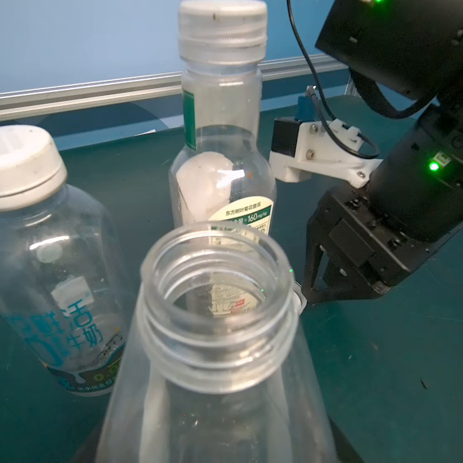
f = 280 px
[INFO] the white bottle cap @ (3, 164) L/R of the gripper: Left.
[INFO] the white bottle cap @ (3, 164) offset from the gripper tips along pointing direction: 4.0 cm.
